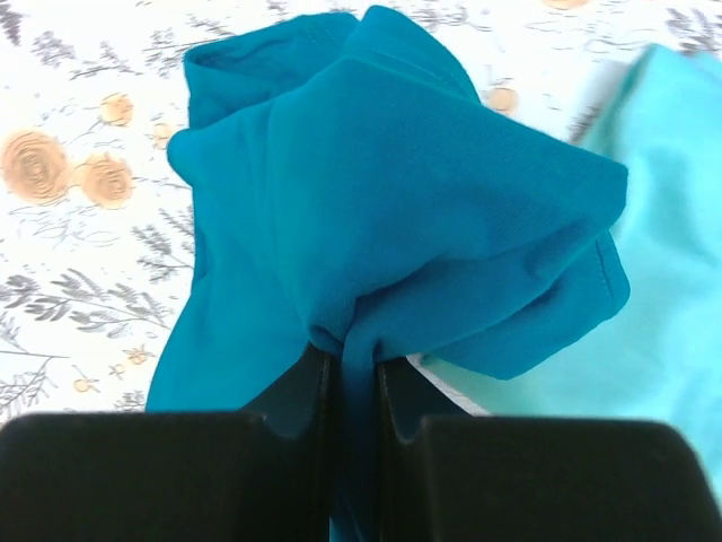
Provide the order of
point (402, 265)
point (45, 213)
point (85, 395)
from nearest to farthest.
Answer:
point (402, 265) < point (45, 213) < point (85, 395)

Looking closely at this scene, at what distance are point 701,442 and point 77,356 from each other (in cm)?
33.9

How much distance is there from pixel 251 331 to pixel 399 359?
0.081 m

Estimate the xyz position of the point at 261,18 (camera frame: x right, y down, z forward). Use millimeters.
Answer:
(-50, -128, 219)

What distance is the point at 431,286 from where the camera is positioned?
12.2 cm

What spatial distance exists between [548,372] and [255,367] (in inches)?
5.43

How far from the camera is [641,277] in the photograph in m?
0.201

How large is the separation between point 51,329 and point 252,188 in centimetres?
18.7

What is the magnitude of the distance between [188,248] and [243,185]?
0.100m

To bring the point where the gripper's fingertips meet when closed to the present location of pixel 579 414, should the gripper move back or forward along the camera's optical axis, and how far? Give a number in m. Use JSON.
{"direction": "forward", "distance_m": 0.061}

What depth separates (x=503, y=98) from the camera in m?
0.221

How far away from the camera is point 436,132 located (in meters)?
0.117

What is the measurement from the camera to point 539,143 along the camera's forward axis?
0.110 metres

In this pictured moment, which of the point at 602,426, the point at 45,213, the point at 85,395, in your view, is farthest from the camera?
the point at 85,395

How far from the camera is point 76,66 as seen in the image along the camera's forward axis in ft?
0.751

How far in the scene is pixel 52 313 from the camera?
0.257m

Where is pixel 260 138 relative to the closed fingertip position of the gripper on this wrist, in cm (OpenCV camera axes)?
(-3.3, -6.6, 0.3)

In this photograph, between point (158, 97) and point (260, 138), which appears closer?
point (260, 138)

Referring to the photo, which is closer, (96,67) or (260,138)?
(260,138)

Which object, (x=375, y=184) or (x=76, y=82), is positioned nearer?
(x=375, y=184)

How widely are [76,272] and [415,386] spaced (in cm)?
23.8

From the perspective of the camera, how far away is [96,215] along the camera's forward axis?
244 mm

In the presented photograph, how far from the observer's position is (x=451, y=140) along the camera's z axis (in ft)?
0.377

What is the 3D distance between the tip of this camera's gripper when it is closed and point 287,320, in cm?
2.7

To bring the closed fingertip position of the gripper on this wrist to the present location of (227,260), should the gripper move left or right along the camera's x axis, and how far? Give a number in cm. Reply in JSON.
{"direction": "left", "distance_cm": 5.3}

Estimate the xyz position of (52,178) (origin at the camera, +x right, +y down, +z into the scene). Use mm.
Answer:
(-170, -53, 241)

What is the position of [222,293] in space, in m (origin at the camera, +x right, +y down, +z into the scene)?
(-0.057, 0.007, 0.182)
